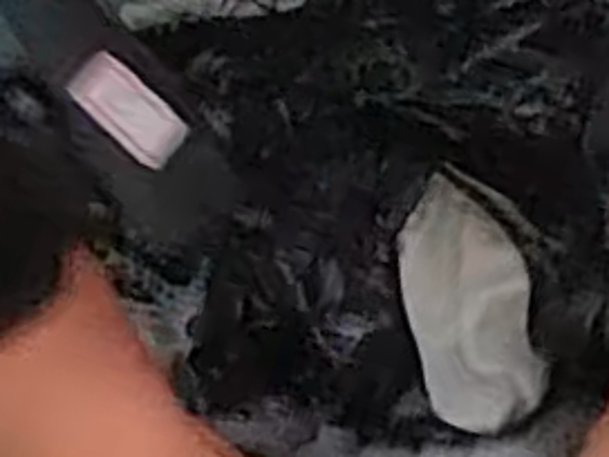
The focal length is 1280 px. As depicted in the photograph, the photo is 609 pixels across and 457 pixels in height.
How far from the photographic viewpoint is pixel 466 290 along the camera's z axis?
40.6 cm

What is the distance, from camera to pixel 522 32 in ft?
1.41

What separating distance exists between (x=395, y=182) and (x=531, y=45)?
0.214ft

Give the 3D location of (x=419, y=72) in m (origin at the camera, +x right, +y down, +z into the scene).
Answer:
(0.039, -0.052, 0.433)

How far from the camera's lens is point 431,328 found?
410mm

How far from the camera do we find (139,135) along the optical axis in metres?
0.31

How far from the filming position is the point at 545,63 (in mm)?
424

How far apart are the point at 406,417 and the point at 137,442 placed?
0.446 feet

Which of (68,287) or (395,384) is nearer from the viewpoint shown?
(68,287)

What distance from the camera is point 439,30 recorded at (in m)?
0.44

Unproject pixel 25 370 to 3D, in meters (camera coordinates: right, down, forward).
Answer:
(-0.063, 0.032, 0.296)

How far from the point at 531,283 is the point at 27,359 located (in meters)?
0.17

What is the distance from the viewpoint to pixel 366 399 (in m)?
0.43

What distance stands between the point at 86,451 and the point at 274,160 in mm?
143

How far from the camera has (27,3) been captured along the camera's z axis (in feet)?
1.42

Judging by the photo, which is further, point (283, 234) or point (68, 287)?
point (283, 234)

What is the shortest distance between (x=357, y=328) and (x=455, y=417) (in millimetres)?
48

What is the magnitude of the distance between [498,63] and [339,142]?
0.06m

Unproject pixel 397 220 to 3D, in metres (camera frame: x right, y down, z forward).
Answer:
(0.030, -0.002, 0.415)

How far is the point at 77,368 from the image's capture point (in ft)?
1.00
